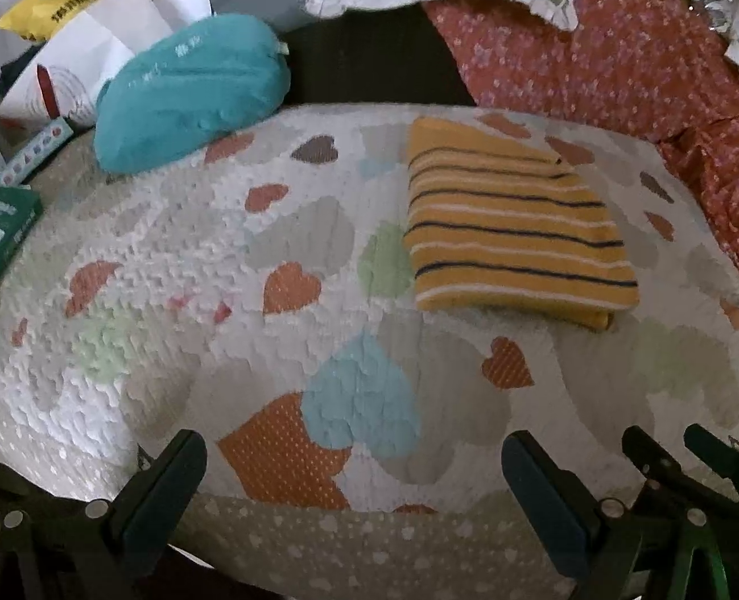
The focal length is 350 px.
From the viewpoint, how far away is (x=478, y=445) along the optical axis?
22.3 cm

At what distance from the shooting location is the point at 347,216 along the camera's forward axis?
0.383 m

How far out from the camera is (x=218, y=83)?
45.9 centimetres

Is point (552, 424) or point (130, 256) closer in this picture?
point (552, 424)

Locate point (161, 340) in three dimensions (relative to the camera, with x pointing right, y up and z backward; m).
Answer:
(-0.195, -0.035, -0.286)

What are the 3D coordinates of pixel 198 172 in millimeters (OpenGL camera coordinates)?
(-266, 207, -482)

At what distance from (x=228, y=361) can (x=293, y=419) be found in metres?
0.077

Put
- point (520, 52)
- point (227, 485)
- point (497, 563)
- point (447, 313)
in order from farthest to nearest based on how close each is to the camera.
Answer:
point (520, 52), point (447, 313), point (227, 485), point (497, 563)

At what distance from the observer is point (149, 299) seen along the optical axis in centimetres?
31.9

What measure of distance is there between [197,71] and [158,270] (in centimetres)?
36.6

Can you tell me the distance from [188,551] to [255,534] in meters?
0.080

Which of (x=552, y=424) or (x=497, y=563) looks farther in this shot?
(x=552, y=424)

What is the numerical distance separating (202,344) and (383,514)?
20.6 centimetres

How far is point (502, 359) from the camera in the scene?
0.263m

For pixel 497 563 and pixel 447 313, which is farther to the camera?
pixel 447 313

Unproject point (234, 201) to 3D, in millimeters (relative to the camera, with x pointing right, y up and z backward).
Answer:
(-176, 134, -427)

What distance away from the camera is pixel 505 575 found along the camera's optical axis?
0.571 ft

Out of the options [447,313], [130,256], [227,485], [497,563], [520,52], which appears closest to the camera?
[497,563]

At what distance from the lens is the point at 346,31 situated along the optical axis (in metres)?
0.521

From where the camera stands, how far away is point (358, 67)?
1.878 feet

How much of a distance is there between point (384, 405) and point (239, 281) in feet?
0.624

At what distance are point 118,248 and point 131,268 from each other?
0.063m

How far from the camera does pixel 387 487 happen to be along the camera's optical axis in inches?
8.39
